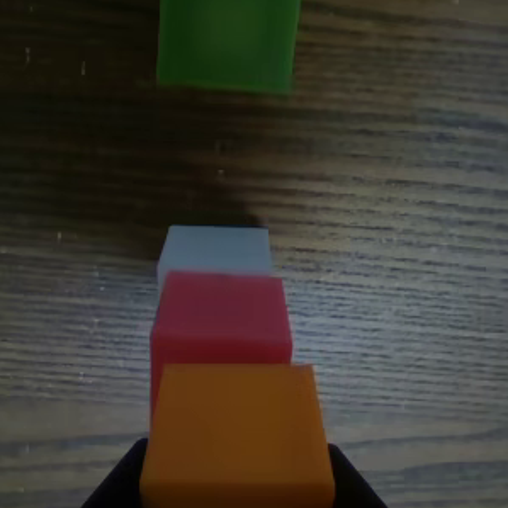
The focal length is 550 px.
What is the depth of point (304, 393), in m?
0.09
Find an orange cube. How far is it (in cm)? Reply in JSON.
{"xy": [240, 459], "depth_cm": 7.8}
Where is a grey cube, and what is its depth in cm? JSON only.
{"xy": [214, 250], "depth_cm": 13.2}
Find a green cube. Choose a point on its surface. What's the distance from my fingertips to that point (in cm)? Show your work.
Where the fingertips would meet: at (230, 477), depth ≈ 9.6 cm
Green cube: at (228, 28), depth ≈ 10.0 cm
Ahead = object depth − fingertip depth = 10.0 − 9.6 = 0.4 cm
Right of the fingertips ≈ 0.0 cm
Down from the fingertips ≈ -8.0 cm
Distance = √(ahead² + right² + down²) = √(0.4² + 0.0² + (-8.0)²) = 8.0 cm
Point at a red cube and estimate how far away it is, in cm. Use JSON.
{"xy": [220, 321], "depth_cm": 10.8}
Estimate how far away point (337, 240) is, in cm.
14.5
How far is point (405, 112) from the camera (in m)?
0.13
